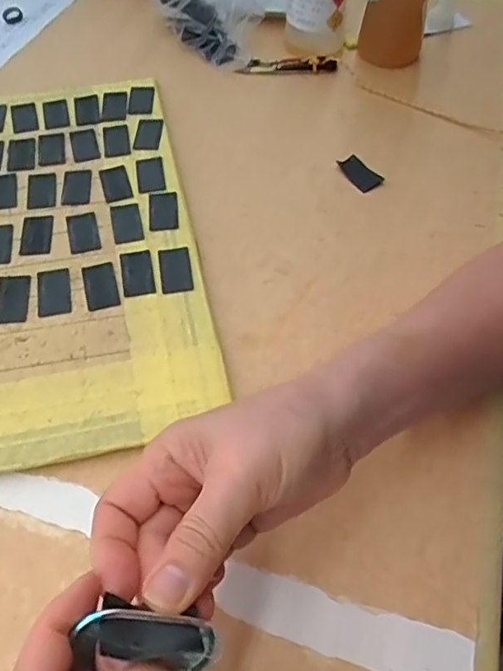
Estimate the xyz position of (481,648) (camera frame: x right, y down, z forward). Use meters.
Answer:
(0.114, 0.155, 0.289)

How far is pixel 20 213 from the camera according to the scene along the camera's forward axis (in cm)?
45.0

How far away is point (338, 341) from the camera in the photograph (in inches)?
15.54

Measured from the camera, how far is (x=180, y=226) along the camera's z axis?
0.446 meters

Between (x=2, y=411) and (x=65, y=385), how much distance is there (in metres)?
0.041

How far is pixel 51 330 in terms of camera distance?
1.272 ft

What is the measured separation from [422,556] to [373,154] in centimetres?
34.6

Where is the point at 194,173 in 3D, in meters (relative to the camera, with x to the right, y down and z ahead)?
(-0.050, -0.142, 0.485)

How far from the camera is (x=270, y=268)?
1.423ft

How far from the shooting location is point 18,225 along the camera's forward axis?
444 mm

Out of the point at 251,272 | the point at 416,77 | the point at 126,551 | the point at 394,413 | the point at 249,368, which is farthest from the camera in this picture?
the point at 416,77

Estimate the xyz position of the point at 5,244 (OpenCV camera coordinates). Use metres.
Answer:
(-0.193, -0.072, 0.432)

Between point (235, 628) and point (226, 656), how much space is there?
0.043 feet

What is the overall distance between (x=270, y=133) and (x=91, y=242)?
0.702 ft

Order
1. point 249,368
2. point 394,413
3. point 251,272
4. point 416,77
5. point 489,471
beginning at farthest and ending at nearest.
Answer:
point 416,77
point 251,272
point 249,368
point 489,471
point 394,413

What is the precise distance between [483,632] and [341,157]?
0.385m

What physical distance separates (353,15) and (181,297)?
0.407 m

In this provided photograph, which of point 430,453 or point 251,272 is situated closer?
point 430,453

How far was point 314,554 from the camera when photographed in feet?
1.031

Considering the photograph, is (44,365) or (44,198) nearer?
(44,365)

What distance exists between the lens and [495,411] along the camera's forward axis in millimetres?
358

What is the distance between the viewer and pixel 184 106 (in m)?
0.545

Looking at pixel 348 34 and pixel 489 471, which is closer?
pixel 489 471
